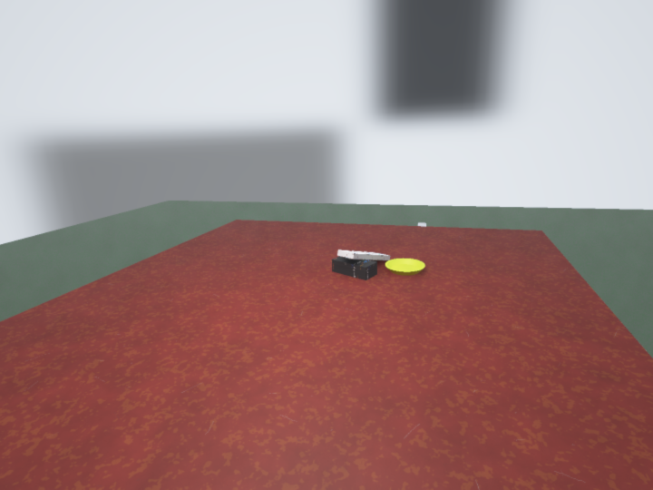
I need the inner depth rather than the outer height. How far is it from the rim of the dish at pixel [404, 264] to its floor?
1.0 centimeters
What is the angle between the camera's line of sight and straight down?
73 degrees
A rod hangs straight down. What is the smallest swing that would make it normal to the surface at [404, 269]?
5 degrees
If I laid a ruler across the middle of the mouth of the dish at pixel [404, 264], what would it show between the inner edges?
7.5 centimeters
